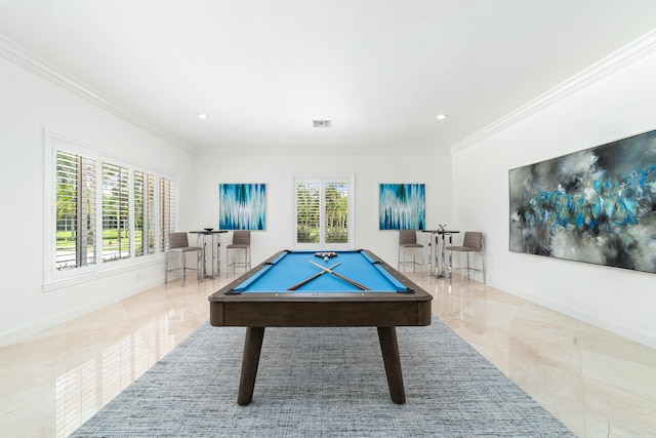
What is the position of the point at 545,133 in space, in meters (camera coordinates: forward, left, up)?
(3.65, -2.92, 1.14)

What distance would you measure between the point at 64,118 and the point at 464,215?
6.49 metres

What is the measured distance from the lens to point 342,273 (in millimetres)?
2418

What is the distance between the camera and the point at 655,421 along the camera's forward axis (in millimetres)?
1579

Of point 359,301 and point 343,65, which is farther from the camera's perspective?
point 343,65

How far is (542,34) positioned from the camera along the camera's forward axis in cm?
234

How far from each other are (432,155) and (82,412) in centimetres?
646

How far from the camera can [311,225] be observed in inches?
242

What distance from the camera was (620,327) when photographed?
272 centimetres

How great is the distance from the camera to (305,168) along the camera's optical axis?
6.10 metres

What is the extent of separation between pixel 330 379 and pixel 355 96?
10.3 feet

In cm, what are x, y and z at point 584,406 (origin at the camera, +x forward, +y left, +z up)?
(170, -160, -117)

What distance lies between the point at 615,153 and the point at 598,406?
8.08 ft

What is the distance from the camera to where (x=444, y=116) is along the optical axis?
13.8 ft

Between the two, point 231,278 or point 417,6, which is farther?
point 231,278

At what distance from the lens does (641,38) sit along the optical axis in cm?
243

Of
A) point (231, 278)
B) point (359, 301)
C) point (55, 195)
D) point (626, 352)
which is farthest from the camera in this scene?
point (231, 278)

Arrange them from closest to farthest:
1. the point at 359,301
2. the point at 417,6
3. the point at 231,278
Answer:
the point at 359,301, the point at 417,6, the point at 231,278

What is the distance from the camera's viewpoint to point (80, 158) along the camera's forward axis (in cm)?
339

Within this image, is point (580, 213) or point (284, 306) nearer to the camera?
point (284, 306)

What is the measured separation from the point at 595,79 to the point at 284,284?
12.8ft

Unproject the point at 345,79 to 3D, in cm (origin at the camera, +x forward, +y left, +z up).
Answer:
(304, -20, 156)

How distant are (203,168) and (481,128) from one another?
563cm
